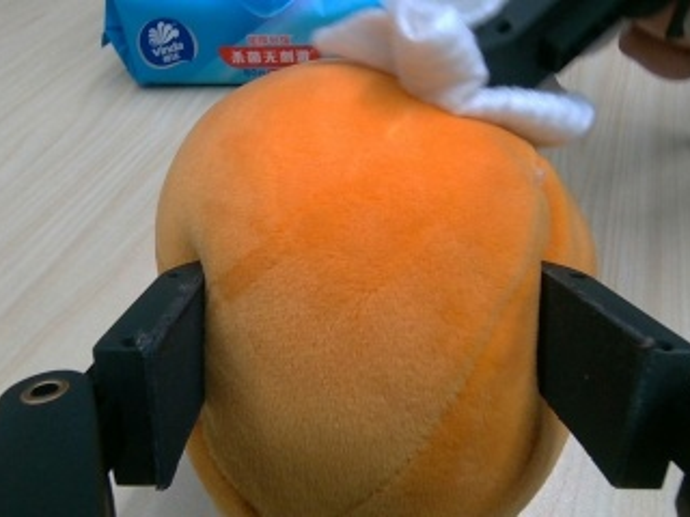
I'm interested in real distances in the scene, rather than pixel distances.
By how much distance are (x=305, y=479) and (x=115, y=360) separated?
35mm

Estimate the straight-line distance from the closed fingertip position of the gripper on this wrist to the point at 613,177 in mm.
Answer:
193

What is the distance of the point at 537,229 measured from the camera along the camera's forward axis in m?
0.086

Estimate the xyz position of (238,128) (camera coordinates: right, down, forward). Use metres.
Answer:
(-0.020, -0.025, 0.088)

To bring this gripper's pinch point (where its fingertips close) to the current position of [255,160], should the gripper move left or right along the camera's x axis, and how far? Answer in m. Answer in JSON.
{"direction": "left", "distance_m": 0.021}

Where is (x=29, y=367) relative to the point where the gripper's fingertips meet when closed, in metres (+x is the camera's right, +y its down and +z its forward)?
(-0.131, 0.036, 0.067)

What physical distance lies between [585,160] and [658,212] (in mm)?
45

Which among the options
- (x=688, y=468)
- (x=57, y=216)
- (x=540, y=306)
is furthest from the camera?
(x=57, y=216)

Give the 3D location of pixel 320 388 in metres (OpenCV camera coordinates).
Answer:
(-0.004, 0.021, 0.074)

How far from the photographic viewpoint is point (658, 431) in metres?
0.068

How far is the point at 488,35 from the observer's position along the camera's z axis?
0.317 ft

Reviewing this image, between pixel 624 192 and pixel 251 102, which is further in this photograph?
pixel 624 192

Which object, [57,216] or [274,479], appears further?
[57,216]

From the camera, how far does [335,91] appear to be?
0.102 meters

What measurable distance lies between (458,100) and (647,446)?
0.071 meters

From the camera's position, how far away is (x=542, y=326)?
0.087m

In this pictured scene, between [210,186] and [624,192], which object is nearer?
[210,186]

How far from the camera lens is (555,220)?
94 millimetres

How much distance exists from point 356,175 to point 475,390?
46mm

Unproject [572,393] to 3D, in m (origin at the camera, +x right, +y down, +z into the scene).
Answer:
(0.038, 0.023, 0.080)

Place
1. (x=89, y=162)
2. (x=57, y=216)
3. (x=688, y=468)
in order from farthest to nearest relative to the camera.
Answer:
1. (x=89, y=162)
2. (x=57, y=216)
3. (x=688, y=468)

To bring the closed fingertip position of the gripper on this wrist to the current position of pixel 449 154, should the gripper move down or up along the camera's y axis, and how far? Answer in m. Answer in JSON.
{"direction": "up", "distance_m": 0.029}

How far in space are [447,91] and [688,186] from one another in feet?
0.682

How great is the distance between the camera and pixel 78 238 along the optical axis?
0.223m

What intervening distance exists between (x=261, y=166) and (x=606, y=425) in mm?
69

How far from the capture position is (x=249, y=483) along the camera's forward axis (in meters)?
0.080

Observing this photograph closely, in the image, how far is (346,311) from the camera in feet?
0.247
